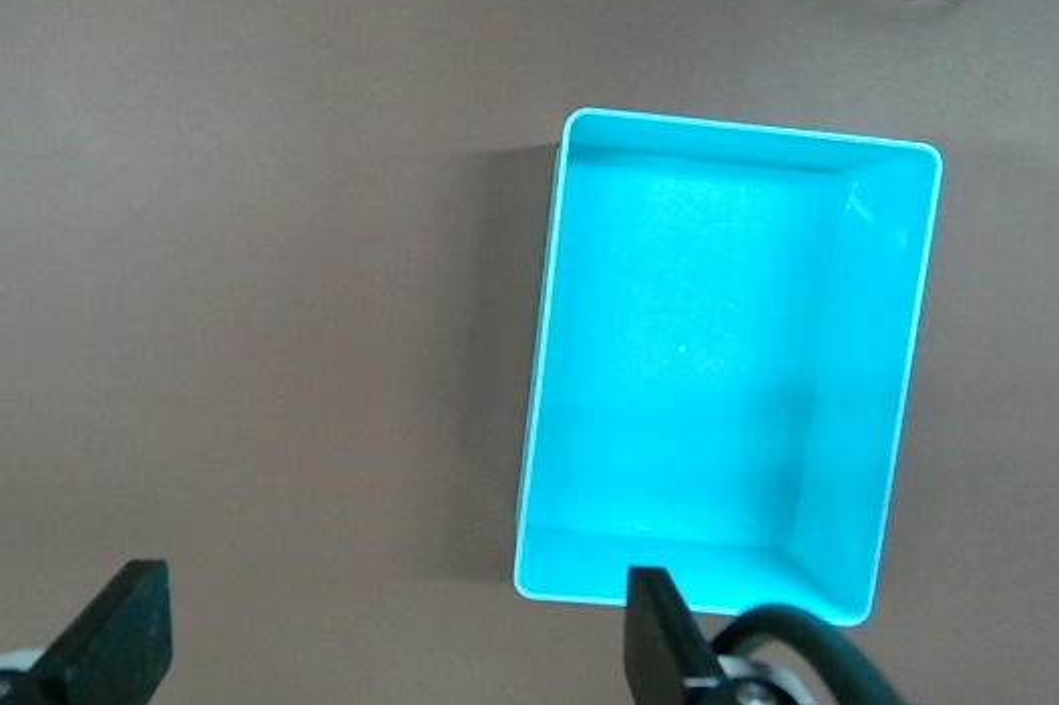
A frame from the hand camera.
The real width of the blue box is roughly 0.249 metres.
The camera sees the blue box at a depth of 0.589 metres.
